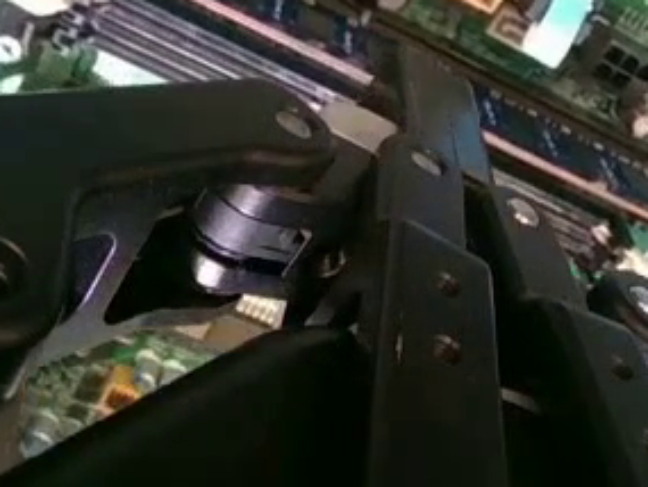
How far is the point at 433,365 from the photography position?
0.080 m

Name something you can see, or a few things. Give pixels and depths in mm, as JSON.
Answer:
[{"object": "ram", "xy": [233, 3], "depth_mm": 164}]

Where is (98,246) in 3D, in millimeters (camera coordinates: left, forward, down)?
(23, 94, 0)

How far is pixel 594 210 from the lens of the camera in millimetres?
212

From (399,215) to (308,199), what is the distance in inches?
0.50

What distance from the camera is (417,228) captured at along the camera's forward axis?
102 mm

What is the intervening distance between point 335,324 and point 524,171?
0.107 meters

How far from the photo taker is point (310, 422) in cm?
8.0

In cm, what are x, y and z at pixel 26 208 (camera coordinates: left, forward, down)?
(2.5, 7.8, -0.3)

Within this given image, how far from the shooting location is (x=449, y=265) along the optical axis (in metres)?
0.097

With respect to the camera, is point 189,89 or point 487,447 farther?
point 189,89

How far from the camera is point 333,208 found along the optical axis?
0.372 feet

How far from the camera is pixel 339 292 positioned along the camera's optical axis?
10.3 cm

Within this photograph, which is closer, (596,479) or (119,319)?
(596,479)

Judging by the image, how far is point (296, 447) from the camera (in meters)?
0.077

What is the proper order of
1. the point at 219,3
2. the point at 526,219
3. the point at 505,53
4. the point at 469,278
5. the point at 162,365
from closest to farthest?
1. the point at 469,278
2. the point at 526,219
3. the point at 219,3
4. the point at 505,53
5. the point at 162,365

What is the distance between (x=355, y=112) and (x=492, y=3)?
59 mm
